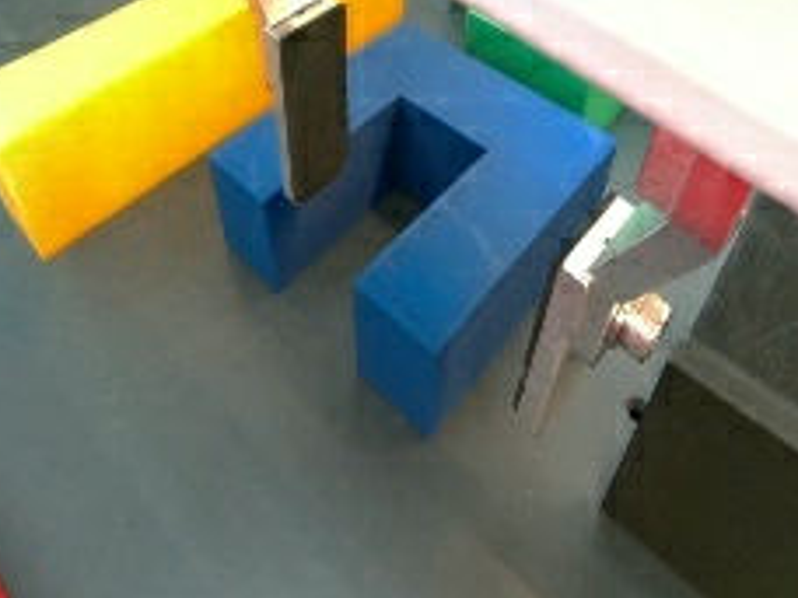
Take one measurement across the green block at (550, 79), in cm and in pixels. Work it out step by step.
Real size ~ 7.2 cm
Edges: (465, 28), (615, 118)
Size in pixels = sqrt((615 - 465)**2 + (118 - 28)**2) = 175 px
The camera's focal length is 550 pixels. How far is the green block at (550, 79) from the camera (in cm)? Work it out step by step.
Depth = focal length * real size / size in pixels = 550 * 7.2 / 175 = 22.6 cm
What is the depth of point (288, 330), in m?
0.187
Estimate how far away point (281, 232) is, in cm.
18.4
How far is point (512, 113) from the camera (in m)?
0.195
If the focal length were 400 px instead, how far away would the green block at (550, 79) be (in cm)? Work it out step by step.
Depth = focal length * real size / size in pixels = 400 * 7.2 / 175 = 16.5 cm
